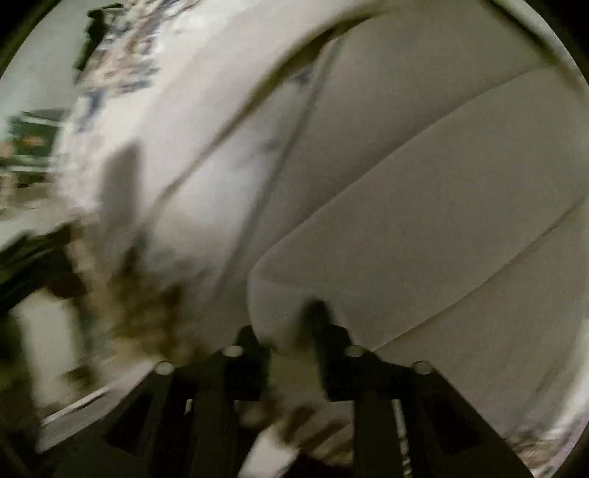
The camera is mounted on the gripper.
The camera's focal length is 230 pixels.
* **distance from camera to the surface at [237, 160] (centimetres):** 13.7
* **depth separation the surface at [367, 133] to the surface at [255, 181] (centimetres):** 2.5
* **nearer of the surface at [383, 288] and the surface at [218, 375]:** surface at [218, 375]
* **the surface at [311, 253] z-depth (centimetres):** 12.2
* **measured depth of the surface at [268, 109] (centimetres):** 12.6
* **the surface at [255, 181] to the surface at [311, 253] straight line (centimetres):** 5.6
